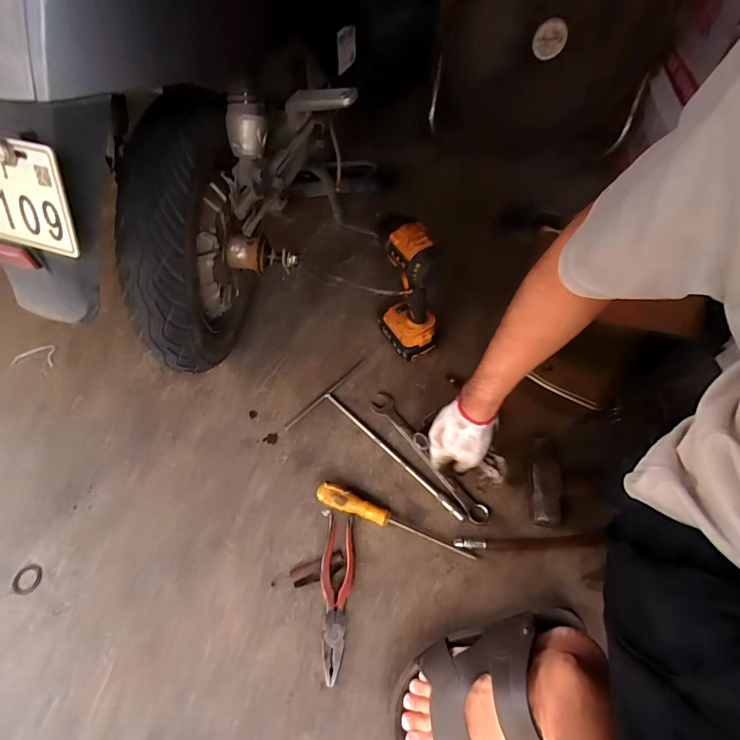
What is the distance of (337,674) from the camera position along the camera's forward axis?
1.591ft

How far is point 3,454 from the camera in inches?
24.75

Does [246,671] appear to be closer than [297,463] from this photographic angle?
Yes

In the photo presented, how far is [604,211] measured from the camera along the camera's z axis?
29.0 cm

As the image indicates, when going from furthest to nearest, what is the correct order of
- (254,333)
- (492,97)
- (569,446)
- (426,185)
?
(426,185)
(492,97)
(254,333)
(569,446)

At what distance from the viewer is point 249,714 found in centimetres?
46.6

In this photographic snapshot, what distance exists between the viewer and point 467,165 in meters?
1.246

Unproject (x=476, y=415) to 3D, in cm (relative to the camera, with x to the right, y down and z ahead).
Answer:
(13.4, 5.7, 49.1)

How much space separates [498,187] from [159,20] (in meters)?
0.971

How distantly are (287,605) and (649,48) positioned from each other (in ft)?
4.768

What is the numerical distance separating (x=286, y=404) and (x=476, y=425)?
1.146 ft

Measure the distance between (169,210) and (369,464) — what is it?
455 millimetres

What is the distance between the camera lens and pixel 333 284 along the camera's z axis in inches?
33.14

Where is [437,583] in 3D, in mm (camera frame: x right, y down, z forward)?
(95, 301, 545)

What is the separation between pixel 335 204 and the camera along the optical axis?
3.066 ft

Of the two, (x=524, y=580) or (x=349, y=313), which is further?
(x=349, y=313)

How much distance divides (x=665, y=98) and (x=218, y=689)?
157.8cm

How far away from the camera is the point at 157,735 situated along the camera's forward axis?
0.450 metres

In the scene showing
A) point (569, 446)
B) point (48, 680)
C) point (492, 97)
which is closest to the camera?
point (48, 680)

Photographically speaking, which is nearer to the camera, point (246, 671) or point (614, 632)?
point (614, 632)

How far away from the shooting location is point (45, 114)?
31.6 cm

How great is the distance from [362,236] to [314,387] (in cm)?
45.5

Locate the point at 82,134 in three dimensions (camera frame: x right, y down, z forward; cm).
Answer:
(-26.8, -21.9, 34.3)
